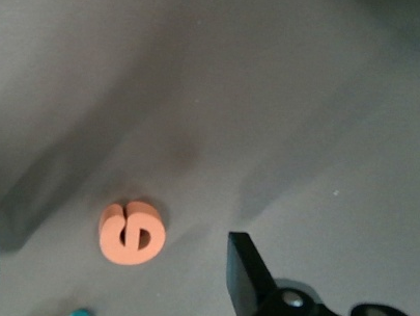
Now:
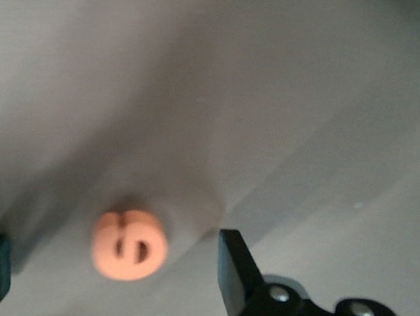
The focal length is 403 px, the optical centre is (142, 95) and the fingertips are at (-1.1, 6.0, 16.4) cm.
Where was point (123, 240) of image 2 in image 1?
[126, 228]
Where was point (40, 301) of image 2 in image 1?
[48, 286]
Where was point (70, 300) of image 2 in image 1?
[75, 283]
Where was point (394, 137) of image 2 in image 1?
[368, 132]
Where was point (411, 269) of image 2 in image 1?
[381, 248]
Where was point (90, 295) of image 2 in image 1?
[95, 278]
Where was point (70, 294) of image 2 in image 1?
[75, 279]
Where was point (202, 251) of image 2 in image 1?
[198, 235]
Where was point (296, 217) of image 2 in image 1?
[281, 204]
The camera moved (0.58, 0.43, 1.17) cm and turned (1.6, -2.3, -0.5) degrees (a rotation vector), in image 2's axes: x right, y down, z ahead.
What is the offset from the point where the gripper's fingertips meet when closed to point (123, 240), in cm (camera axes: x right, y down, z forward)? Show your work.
In image 1: (126, 228)
Lens distortion: small
Without the rotation = (126, 228) rotated by (-1.6, 2.3, 0.5) degrees = (141, 240)
Parallax in x = 141 − 123 = 18 px
Pixels from centre = 141 − 142 = -1 px
Depth = (focal length × move right − pixels from centre × move ahead) / parallax = (403 × 0.58 − (-1) × 1.17) / 18 = (233.74 − (-1.17)) / 18 = 234.91 / 18 = 13.1 cm
Right of the camera = (x − centre x) × depth / focal length = (123 − 142) × 13.1 / 403 = -0.6 cm
Down from the camera = (y − centre y) × depth / focal length = (240 − 95) × 13.1 / 403 = 4.7 cm
From the fingertips = (right, down, depth) − fingertips = (-0.6, 4.7, 13.1) − (-1.1, 6.0, 16.4) = (0.5, -1.3, -3.3) cm
Between the fingers? maybe
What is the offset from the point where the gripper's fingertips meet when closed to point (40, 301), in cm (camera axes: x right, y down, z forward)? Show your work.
In image 1: (48, 286)
Lens distortion: small
Without the rotation = (48, 286) rotated by (-1.6, 2.3, 0.5) degrees = (62, 297)
Parallax in x = 62 − 40 = 22 px
Pixels from centre = 62 − 142 = -80 px
Depth = (focal length × move right − pixels from centre × move ahead) / parallax = (403 × 0.58 − (-80) × 1.17) / 22 = (233.74 − (-93.6)) / 22 = 327.34 / 22 = 14.9 cm
Right of the camera = (x − centre x) × depth / focal length = (40 − 142) × 14.9 / 403 = -3.8 cm
Down from the camera = (y − centre y) × depth / focal length = (301 − 95) × 14.9 / 403 = 7.6 cm
From the fingertips = (right, down, depth) − fingertips = (-3.8, 7.6, 14.9) − (-1.1, 6.0, 16.4) = (-2.7, 1.6, -1.5) cm
Between the fingers? maybe
